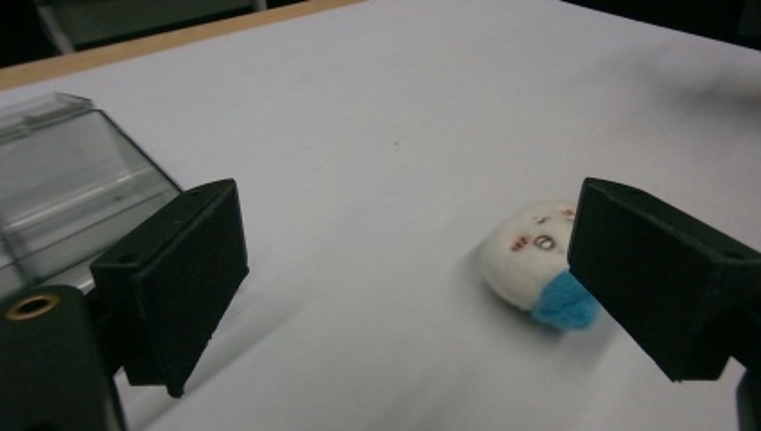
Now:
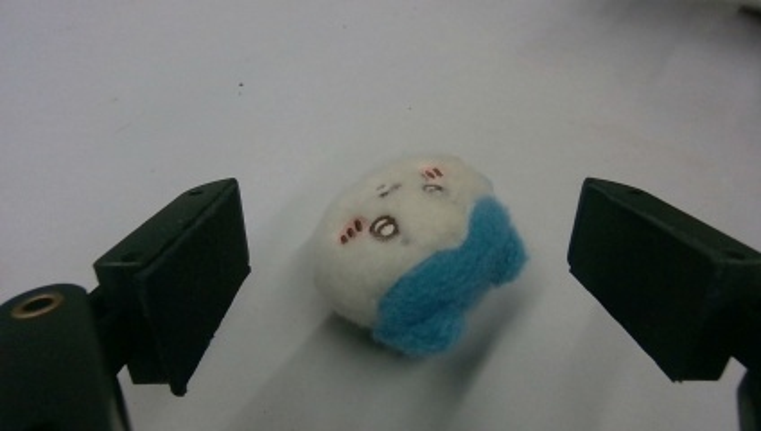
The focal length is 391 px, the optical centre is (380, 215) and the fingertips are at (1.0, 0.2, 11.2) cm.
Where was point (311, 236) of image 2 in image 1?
[478, 246]
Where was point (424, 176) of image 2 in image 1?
[565, 214]
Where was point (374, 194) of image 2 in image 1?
[532, 222]
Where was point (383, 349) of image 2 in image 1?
[537, 323]
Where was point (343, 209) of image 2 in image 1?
[510, 229]
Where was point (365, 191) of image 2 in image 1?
[524, 219]
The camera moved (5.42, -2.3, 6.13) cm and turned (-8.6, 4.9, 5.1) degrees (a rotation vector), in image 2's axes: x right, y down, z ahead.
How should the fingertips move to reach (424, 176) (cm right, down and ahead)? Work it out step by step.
Match in image 1: (565, 214)
Lens distortion: small
Without the rotation = (565, 214) rotated by (8.6, -4.9, -5.1) degrees = (525, 141)
Shift in x = 525 - 424 = 101 px
Pixels from centre = 525 - 380 = 145 px
Depth = (focal length * move right - pixels from centre * move ahead) / shift = (391 * 5.42 - 145 * 6.13) / 101 = (2119.22 - 888.85) / 101 = 1230.37 / 101 = 12.2 cm
Right of the camera = (x - centre x) * depth / focal length = (424 - 380) * 12.2 / 391 = 1.4 cm
Down from the camera = (y - centre y) * depth / focal length = (176 - 215) * 12.2 / 391 = -1.2 cm
From the fingertips = (right, down, depth) - fingertips = (1.4, -1.2, 12.2) - (1.0, 0.2, 11.2) = (0.4, -1.4, 1.0) cm
Between the fingers? maybe
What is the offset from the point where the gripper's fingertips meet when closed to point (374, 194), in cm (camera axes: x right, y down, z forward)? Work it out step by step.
Match in image 1: (532, 222)
Lens distortion: small
Without the rotation = (532, 222) rotated by (8.6, -4.9, -5.1) degrees = (494, 152)
Shift in x = 494 - 374 = 120 px
Pixels from centre = 494 - 380 = 114 px
Depth = (focal length * move right - pixels from centre * move ahead) / shift = (391 * 5.42 - 114 * 6.13) / 120 = (2119.22 - 698.82) / 120 = 1420.4 / 120 = 11.8 cm
Right of the camera = (x - centre x) * depth / focal length = (374 - 380) * 11.8 / 391 = -0.2 cm
Down from the camera = (y - centre y) * depth / focal length = (194 - 215) * 11.8 / 391 = -0.6 cm
From the fingertips = (right, down, depth) - fingertips = (-0.2, -0.6, 11.8) - (1.0, 0.2, 11.2) = (-1.2, -0.8, 0.6) cm
Between the fingers? maybe
